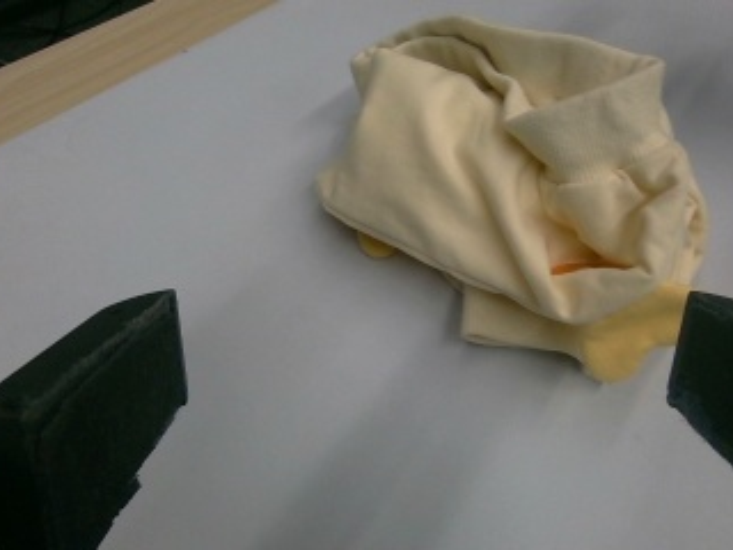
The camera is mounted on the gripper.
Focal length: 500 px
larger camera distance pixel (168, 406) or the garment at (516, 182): the garment at (516, 182)
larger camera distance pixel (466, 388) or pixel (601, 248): pixel (466, 388)
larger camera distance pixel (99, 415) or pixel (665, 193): pixel (665, 193)
